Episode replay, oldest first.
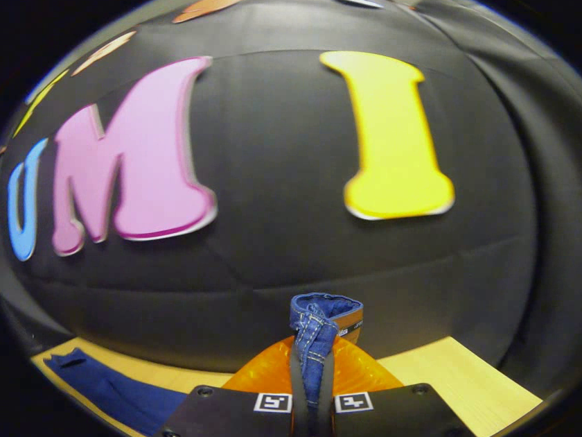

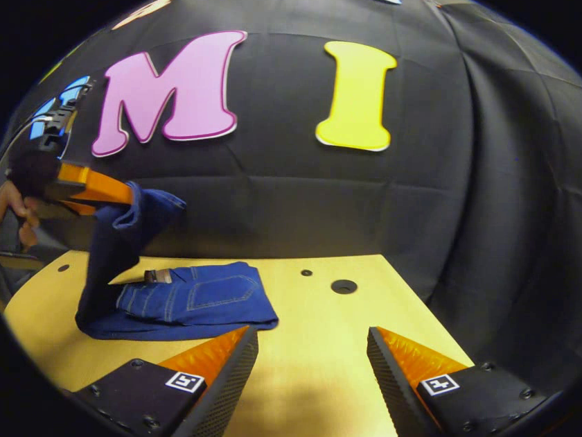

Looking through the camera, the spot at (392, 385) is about seven centimetres away.
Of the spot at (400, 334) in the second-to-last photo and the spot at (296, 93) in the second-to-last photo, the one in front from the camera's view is the spot at (296, 93) in the second-to-last photo.
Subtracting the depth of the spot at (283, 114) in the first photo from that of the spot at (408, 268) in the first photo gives four centimetres.
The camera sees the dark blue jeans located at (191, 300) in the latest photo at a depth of thirty-five centimetres.
